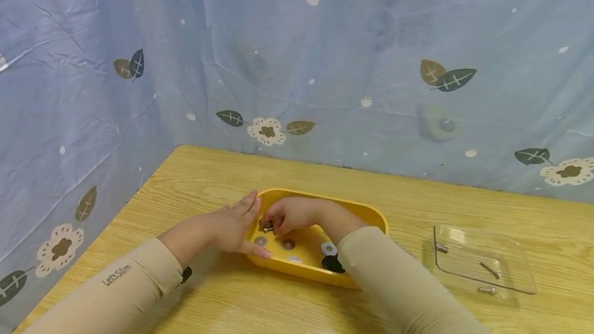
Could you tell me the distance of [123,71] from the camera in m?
0.538

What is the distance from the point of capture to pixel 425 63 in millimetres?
532

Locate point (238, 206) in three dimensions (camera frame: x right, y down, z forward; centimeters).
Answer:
(-10.2, 7.7, 52.9)

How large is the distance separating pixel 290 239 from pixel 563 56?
1.768 ft

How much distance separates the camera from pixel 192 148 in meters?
0.781

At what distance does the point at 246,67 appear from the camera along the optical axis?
596mm

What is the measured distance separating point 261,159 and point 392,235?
36.1cm

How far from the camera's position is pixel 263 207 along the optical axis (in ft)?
1.848

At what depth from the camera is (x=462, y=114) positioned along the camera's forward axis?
23.12 inches

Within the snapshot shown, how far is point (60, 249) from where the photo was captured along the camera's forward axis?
46.5 centimetres

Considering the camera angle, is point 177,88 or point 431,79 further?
point 177,88

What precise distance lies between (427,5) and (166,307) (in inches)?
25.41

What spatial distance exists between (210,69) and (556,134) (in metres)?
0.668

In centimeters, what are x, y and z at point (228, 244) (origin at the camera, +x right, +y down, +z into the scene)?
(-9.9, 12.5, 44.0)

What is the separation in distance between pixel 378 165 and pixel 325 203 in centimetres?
28.0

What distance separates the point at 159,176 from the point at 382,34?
562mm

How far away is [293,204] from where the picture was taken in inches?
20.05

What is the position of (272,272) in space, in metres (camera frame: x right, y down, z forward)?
(-0.043, 0.202, 0.528)

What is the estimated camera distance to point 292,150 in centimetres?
73.3

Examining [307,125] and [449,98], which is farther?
[307,125]
